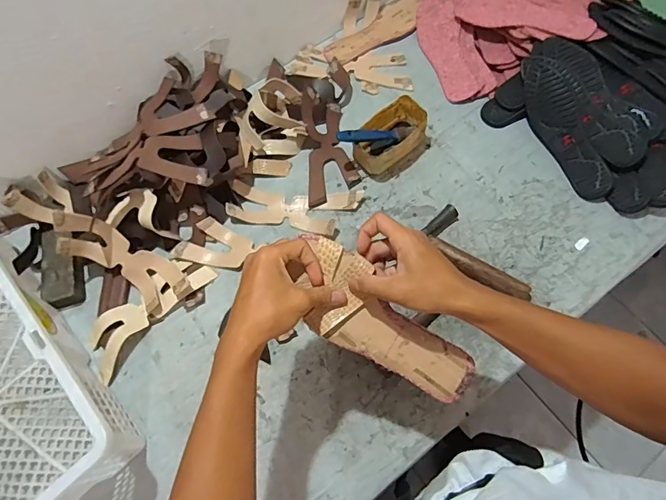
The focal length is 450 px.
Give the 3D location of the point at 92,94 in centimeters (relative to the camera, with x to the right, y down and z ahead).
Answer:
(-36.4, -23.9, 69.3)

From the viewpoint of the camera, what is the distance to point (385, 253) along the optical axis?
18.67 inches

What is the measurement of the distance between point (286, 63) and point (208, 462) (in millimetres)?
728

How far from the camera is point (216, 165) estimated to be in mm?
689

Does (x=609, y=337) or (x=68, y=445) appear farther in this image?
(x=68, y=445)

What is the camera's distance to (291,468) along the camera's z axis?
610 millimetres

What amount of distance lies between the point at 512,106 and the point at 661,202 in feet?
0.900

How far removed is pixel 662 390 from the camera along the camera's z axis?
1.166ft

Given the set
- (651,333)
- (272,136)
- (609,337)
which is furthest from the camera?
(651,333)

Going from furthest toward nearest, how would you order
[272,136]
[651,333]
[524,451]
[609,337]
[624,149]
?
1. [651,333]
2. [272,136]
3. [624,149]
4. [524,451]
5. [609,337]

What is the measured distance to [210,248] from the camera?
73.5 centimetres

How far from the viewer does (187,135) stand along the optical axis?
2.324 feet

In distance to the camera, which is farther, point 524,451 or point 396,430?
point 396,430

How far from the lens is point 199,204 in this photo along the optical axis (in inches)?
29.11

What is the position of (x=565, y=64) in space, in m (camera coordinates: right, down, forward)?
(0.385, -0.309, 0.723)

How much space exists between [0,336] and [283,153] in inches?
20.55

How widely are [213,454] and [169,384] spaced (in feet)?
1.096

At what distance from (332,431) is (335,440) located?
0.013 metres

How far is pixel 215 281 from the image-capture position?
72.2cm

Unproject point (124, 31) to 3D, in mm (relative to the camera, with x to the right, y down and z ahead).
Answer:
(-298, -314, 647)

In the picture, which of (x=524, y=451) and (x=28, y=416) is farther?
(x=28, y=416)

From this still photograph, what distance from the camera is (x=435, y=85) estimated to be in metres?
0.824

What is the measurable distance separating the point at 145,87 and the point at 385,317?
21.64 inches
